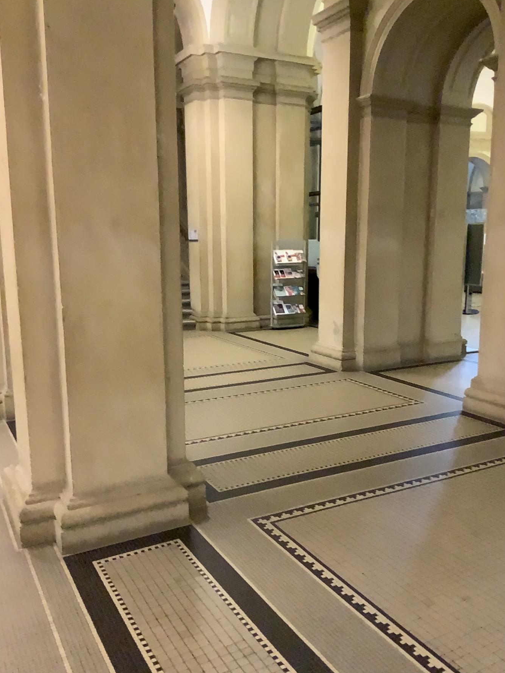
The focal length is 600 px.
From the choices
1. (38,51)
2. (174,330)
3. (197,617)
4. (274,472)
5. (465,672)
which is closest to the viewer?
(465,672)

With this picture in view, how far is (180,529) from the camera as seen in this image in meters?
3.39

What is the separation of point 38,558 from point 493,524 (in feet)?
8.18

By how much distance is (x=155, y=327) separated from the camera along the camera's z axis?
3370 millimetres

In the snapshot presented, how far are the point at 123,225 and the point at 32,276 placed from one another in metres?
0.58

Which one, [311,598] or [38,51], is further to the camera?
[38,51]

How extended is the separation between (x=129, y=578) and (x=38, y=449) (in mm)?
906

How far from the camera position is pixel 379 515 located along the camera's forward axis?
3.55 m

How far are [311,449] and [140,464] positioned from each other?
5.29ft

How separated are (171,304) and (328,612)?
1.81m

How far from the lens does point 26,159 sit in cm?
314

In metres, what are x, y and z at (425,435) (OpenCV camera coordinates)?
(1.40, 0.80, 4.88)

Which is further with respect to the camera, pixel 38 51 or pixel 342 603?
pixel 38 51

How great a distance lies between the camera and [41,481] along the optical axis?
3361 millimetres

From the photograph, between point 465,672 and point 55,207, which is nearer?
point 465,672

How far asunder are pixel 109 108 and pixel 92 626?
95.9 inches

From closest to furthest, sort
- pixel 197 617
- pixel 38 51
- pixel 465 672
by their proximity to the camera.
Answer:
pixel 465 672, pixel 197 617, pixel 38 51

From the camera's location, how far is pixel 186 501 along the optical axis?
139 inches

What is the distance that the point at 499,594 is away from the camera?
276 centimetres

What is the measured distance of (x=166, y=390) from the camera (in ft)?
11.5

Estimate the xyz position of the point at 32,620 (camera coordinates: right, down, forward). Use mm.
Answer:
(-946, 1223, 2595)

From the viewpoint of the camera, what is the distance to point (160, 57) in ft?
10.4

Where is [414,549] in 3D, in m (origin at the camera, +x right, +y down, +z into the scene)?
(0.84, 1.11, 3.15)
